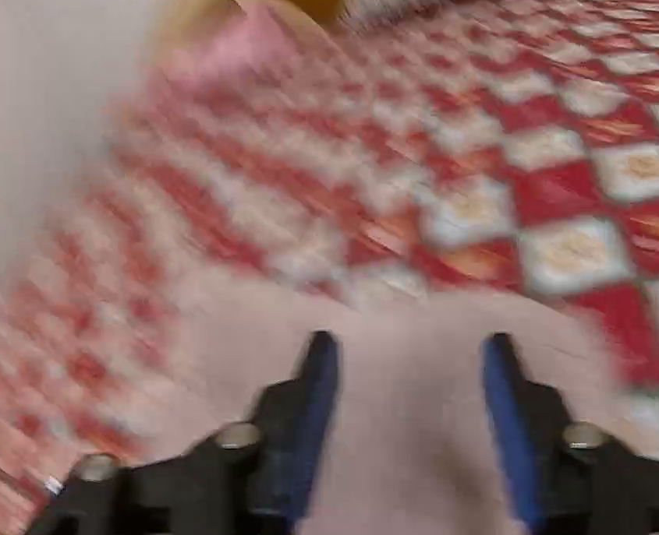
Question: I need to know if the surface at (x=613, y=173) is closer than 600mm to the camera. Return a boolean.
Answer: True

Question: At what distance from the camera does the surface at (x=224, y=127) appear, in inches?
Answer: 46.8in

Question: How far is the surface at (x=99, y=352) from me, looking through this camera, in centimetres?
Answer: 63.2cm

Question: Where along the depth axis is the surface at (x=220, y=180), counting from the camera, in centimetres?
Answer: 89.5cm

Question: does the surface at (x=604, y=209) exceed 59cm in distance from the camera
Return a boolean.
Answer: False

